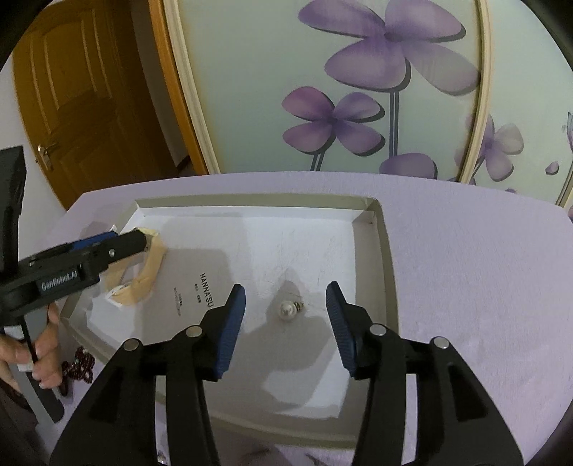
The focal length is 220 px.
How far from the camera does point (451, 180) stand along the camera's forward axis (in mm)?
544

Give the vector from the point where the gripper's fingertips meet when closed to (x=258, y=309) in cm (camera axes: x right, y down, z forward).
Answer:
(-2.1, 2.0, 2.5)

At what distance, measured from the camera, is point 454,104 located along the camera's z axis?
0.380 metres

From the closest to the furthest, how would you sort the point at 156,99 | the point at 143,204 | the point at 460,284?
the point at 460,284
the point at 143,204
the point at 156,99

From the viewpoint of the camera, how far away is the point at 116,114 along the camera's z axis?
3.229 ft

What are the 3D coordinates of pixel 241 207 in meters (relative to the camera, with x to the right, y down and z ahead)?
(-0.046, -0.026, 0.223)

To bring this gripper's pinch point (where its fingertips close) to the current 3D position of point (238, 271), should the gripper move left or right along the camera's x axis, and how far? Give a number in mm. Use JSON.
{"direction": "left", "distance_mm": 41}

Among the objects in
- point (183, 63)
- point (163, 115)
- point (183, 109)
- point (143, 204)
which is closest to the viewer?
point (143, 204)

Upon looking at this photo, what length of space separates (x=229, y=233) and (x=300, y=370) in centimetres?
14.2

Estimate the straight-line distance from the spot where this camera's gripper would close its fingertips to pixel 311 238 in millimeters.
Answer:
77

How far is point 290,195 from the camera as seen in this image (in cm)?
20.5

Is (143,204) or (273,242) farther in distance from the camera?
(143,204)

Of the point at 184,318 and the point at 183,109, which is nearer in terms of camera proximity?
the point at 184,318

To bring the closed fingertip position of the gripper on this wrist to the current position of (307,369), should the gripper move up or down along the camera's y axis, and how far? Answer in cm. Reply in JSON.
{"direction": "down", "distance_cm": 5.0}

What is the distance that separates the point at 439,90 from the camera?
0.372 m

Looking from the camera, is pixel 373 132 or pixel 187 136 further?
pixel 187 136

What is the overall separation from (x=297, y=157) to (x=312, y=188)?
1.324 ft

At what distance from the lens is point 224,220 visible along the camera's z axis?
225 millimetres

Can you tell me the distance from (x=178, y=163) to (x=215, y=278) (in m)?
2.108

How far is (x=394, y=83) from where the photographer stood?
1.314 feet

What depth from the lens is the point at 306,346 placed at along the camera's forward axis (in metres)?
0.132

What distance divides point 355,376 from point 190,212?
0.232 meters

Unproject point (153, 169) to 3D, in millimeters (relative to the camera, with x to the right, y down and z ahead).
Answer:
(-1044, -494, 1459)

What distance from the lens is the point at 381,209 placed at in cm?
17.1

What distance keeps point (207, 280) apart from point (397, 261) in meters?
0.163

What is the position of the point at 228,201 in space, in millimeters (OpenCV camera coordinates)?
(-60, -33, 222)

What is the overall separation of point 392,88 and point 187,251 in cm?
56.0
